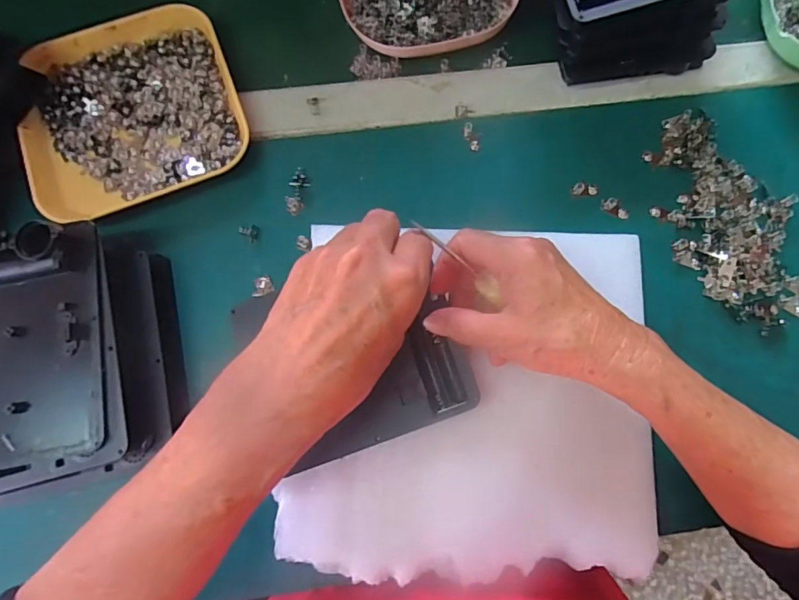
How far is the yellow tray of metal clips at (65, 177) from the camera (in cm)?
34.7
